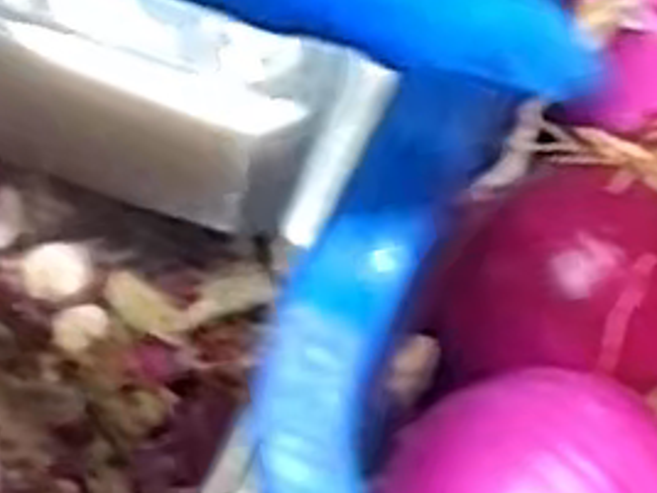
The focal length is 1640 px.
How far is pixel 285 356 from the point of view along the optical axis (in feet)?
1.102

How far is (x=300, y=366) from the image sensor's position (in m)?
0.335

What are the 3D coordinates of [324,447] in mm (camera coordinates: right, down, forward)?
(-1, 40, 331)

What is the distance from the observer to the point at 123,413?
584mm

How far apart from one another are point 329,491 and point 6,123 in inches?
10.78

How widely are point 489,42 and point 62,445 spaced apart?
0.323 m

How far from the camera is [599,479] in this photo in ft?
1.441

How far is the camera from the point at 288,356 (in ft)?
1.102

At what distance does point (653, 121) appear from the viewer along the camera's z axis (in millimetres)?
532

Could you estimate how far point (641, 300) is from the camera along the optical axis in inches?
19.70

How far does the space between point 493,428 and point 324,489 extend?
12.7cm

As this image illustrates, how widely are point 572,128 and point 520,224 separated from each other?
0.141 feet

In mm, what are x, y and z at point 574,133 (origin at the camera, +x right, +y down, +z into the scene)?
(79, -36, 537)

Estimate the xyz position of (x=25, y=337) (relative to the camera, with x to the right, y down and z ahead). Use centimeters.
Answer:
(-11.1, 3.3, 59.2)

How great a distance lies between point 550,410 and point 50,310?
0.221m

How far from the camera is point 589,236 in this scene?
510 mm

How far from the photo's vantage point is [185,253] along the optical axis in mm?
620

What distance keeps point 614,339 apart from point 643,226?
0.120ft
